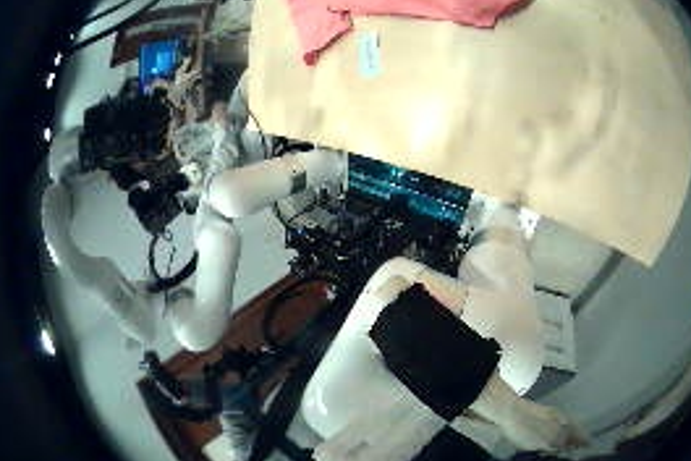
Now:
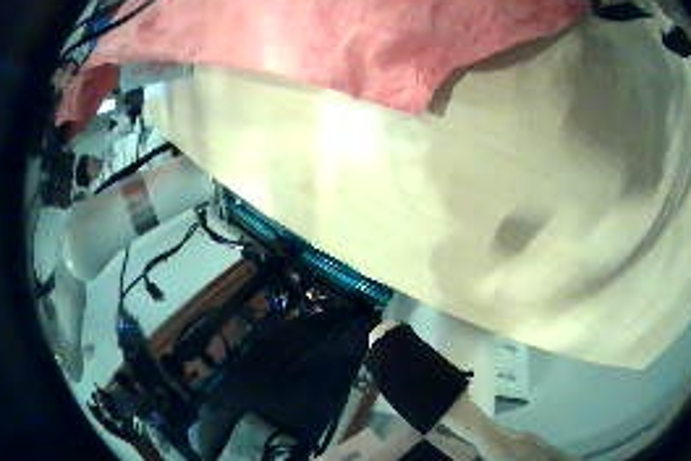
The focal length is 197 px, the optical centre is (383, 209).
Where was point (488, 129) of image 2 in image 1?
[497, 117]
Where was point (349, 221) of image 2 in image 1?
[452, 157]
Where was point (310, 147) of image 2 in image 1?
[436, 129]
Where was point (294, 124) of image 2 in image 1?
[429, 121]
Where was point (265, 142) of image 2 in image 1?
[411, 129]
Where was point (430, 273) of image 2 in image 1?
[487, 173]
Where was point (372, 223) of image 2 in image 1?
[462, 155]
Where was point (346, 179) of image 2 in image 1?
[452, 139]
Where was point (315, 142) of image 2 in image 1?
[439, 127]
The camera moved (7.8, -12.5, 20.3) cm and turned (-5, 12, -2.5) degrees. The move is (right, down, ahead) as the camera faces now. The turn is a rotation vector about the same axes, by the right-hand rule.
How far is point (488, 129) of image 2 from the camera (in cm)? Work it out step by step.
Same point in image 1: (497, 117)
Lens distortion: too large to triangulate
Depth by eye ≈ 7.8 cm
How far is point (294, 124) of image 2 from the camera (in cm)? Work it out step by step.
Same point in image 1: (429, 121)
Lens distortion: too large to triangulate
Depth by eye ≈ 11.7 cm
